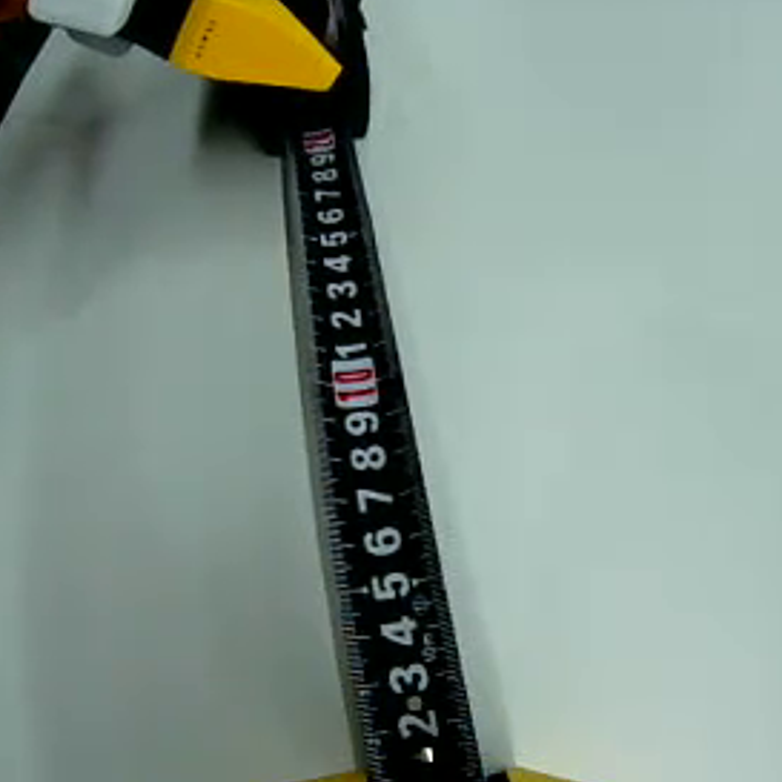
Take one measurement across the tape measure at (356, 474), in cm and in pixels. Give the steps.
Actual size ≈ 2.2 cm
Edges: (316, 481), (418, 465)
Apparent size = sqrt((418 - 316)^2 + (481 - 465)^2) = 103 px
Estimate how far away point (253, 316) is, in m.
0.163
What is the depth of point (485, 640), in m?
0.134
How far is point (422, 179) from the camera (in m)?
0.176
